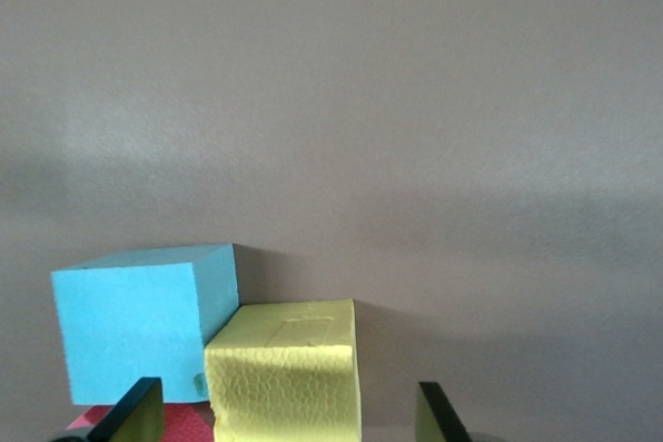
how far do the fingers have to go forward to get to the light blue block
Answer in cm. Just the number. 1.4
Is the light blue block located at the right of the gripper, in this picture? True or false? false
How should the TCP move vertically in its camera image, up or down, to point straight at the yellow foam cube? up
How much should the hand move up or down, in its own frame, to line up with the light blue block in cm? 3.2 up
